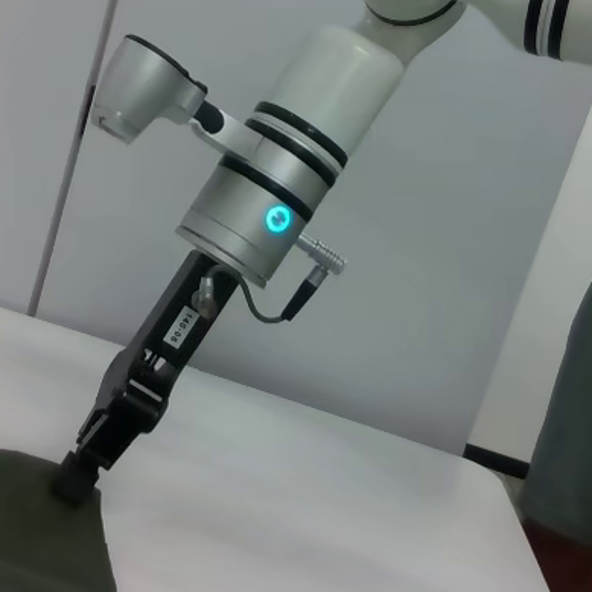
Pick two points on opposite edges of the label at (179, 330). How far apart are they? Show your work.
Physical size ≈ 2.1 cm
Edge pixels: (169, 345), (193, 311)
Apparent size = √((193 − 169)² + (345 − 311)²) = 42 px
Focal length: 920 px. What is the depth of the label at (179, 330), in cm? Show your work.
Depth = focal length × physical size ÷ apparent size = 920 × 2.1 ÷ 42 = 46.0 cm
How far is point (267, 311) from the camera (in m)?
0.776
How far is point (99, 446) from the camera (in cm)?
48.0
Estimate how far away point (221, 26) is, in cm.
73.9
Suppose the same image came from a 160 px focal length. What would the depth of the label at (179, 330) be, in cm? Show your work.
Depth = focal length × physical size ÷ apparent size = 160 × 2.1 ÷ 42 = 8.0 cm
